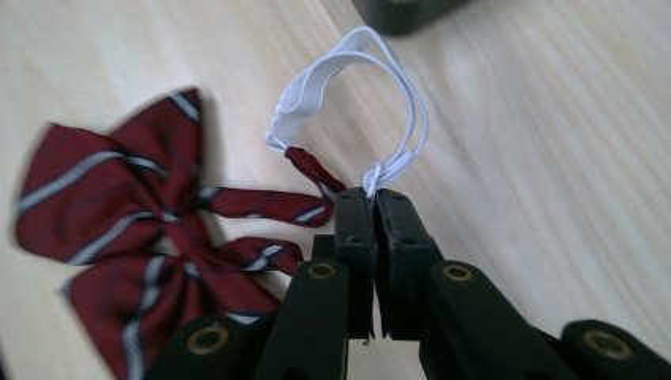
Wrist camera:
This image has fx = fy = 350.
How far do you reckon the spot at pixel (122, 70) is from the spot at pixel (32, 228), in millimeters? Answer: 86 mm
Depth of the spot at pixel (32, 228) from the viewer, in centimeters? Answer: 15.7 cm
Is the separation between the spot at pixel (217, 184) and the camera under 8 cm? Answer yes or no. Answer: no
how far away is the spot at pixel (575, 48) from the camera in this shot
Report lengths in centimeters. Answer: 15.7 cm
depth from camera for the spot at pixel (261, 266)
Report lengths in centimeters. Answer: 15.3 cm
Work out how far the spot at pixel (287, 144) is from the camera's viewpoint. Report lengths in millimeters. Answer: 159 mm
